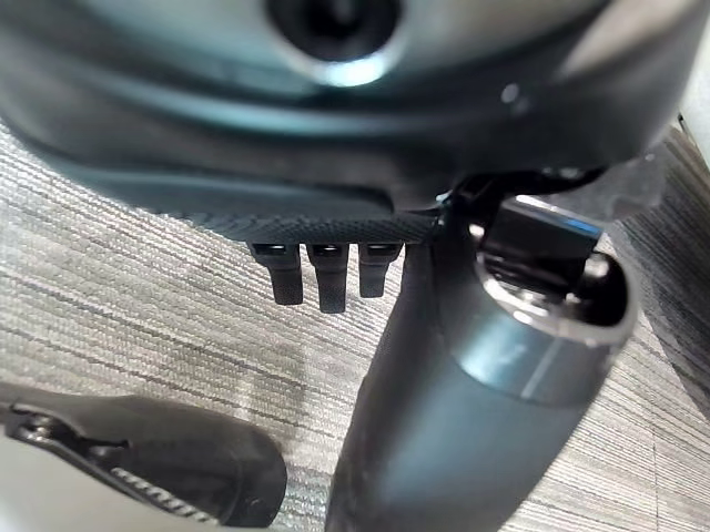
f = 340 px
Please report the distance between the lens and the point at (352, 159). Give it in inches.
2.2 inches.

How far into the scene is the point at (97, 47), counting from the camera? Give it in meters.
0.042 meters.

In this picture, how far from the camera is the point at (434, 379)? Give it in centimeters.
6.9 centimeters.

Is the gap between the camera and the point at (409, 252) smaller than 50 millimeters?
No.

